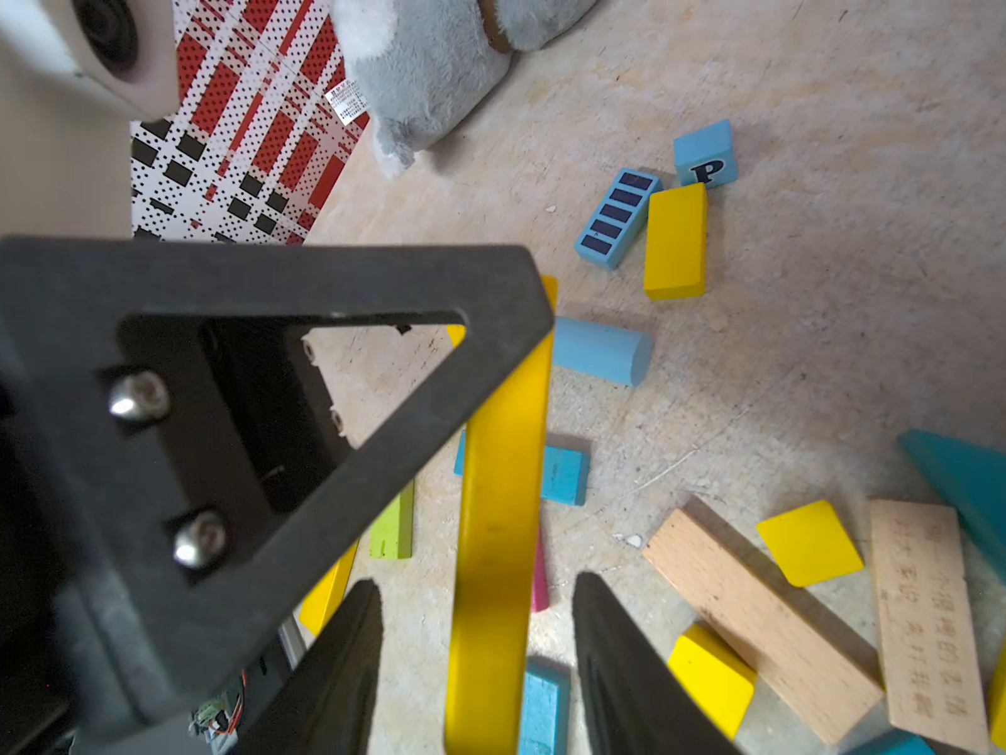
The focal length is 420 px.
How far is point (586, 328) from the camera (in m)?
0.251
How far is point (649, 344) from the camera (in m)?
0.243
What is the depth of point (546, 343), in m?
0.078
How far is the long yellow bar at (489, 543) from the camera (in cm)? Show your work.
Real span ≈ 1.5 cm
Edge pixels: (459, 541), (535, 547)
Span in pixels = √((535 - 459)² + (547 - 541)²) = 76 px
Distance = focal length · real span / span in pixels = 420 · 1.5 / 76 = 8.3 cm
